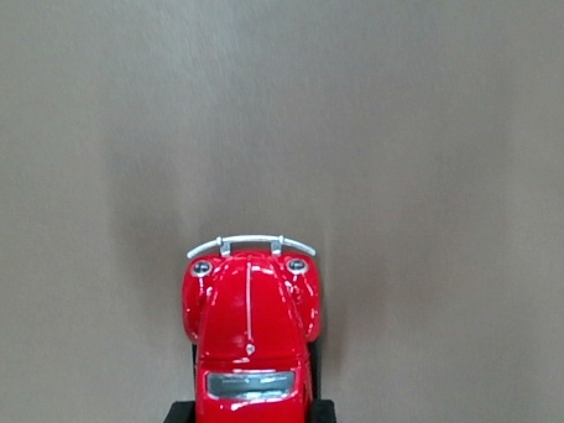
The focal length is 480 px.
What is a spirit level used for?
A spirit level is used to check whether a surface is level or upright.
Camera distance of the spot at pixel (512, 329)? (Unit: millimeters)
170
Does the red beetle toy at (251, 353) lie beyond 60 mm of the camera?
yes
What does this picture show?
A shiny red toy car with a silver bumper sits between black gripper fingertips over a plain grey-brown surface.
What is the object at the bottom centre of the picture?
A red toy car
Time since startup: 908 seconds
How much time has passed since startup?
908 seconds have passed since startup.
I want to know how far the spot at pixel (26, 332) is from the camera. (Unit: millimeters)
172
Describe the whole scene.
A glossy red toy car, seen from above, is at the bottom of the view with its silver front bumper pointing up the picture. Black gripper tips are visible on either side of it. The rest of the view is a bare grey-brown surface with soft shadows and a faint shine.
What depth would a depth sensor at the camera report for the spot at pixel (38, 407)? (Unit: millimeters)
173
